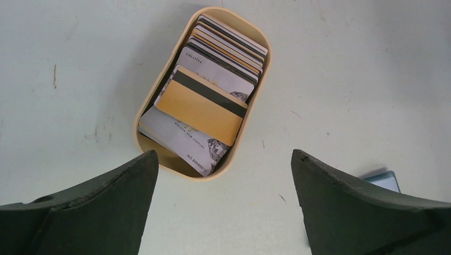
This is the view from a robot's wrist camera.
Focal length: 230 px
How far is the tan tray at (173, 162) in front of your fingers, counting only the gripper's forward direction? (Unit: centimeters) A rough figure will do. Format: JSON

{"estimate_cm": 4}

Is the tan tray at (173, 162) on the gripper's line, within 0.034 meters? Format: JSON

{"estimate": false}

